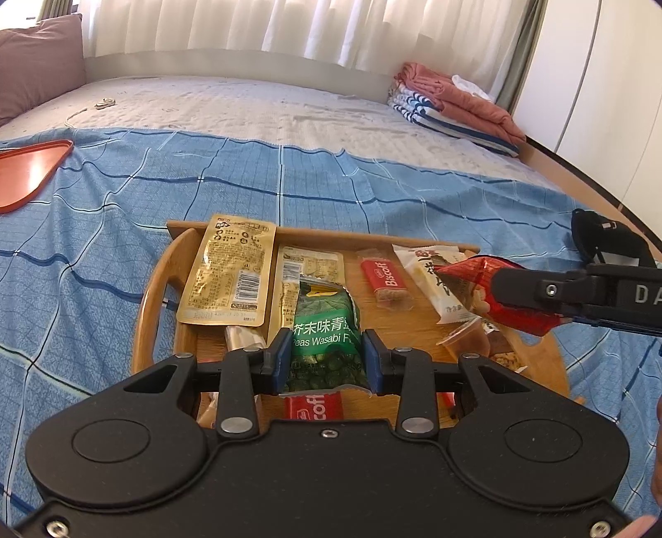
How far would I have to move to get from the point at column 233, row 169 to the wooden tray near column 158, row 281 in a straight line?
A) 27.2 centimetres B) 12.5 centimetres
A)
how far away is the wooden tray near column 158, row 281 from the camera in this shot
A) 30.0 centimetres B) 8.2 centimetres C) 19.5 centimetres D) 12.6 centimetres
C)
Depth-wise, which is further back, the red Biscoff bar near column 384, row 281 or the point at column 78, row 163?
A) the point at column 78, row 163 B) the red Biscoff bar near column 384, row 281
A)
Does the gold pouch near column 229, row 272 or the point at column 233, row 169 sit farther from the camera?
A) the point at column 233, row 169 B) the gold pouch near column 229, row 272
A)
The point at column 87, row 109 and the point at column 315, row 214: which of them is farther from the lens?
A) the point at column 87, row 109 B) the point at column 315, row 214
A)
distance from camera to the point at column 296, row 367?
A) 13.2 centimetres B) 59.7 centimetres C) 6.2 centimetres D) 28.1 centimetres
A)
